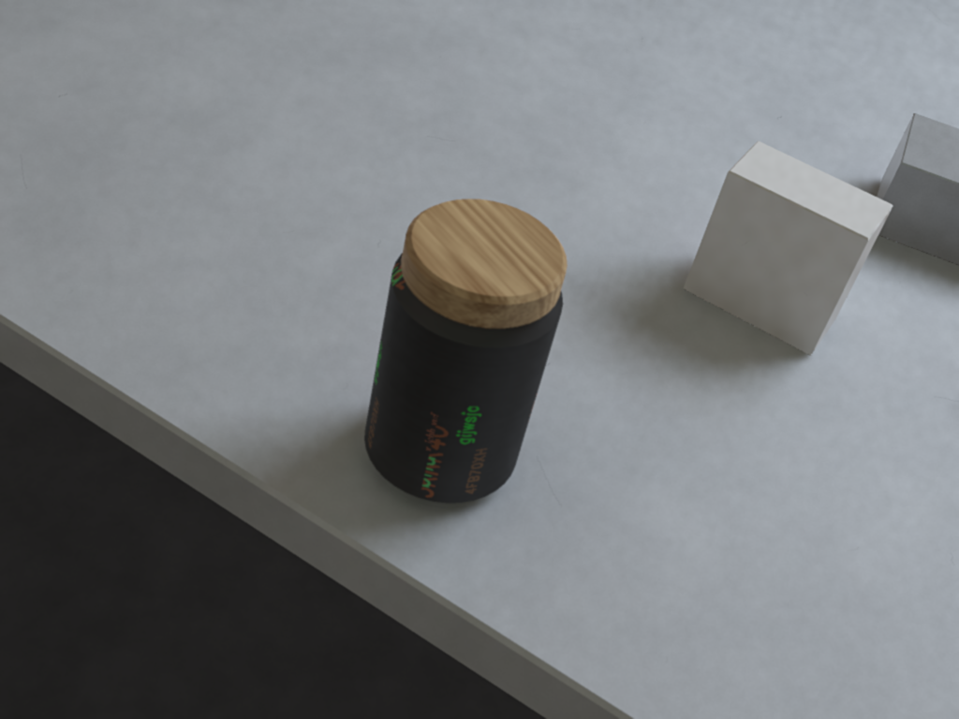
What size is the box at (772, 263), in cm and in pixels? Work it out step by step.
Real span ≈ 8.1 cm
Edges: (744, 320), (819, 170)
Span in the image = √((819 - 744)² + (320 - 170)²) = 168 px
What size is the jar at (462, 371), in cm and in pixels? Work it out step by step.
Real span ≈ 12.0 cm
Edges: (440, 501), (492, 201)
Span in the image = √((492 - 440)² + (501 - 201)²) = 304 px
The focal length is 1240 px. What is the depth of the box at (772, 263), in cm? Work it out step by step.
Depth = focal length · real span / span in the image = 1240 · 8.1 / 168 = 59.8 cm
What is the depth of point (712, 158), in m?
0.73
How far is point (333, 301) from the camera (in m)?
0.58
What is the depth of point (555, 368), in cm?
57.3
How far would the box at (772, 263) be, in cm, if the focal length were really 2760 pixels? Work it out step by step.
Depth = focal length · real span / span in the image = 2760 · 8.1 / 168 = 133.1 cm
